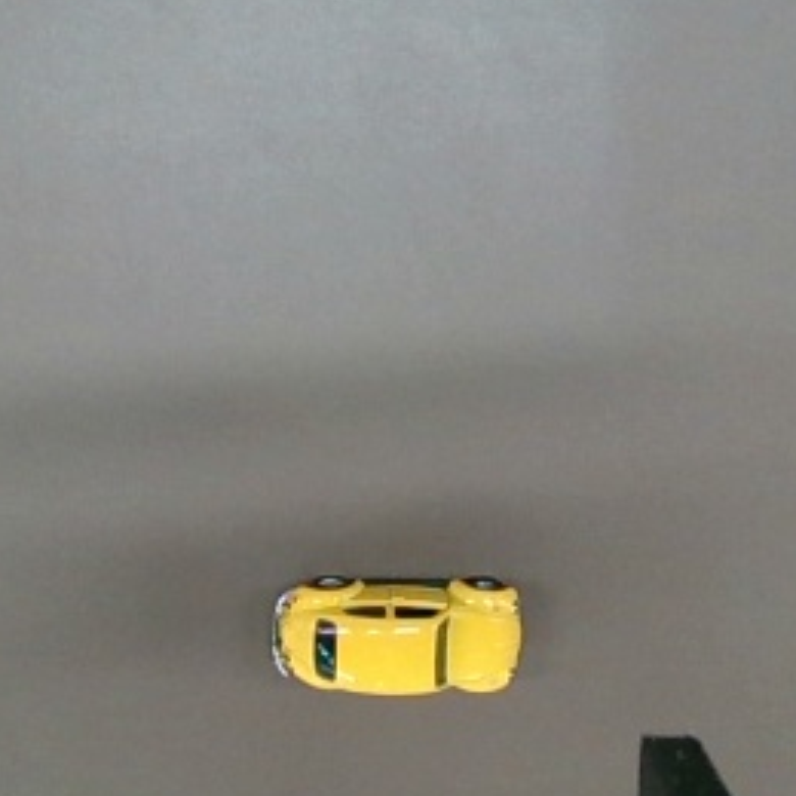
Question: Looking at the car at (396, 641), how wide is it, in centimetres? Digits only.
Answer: 4.7

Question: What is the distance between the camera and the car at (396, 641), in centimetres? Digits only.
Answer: 49.8

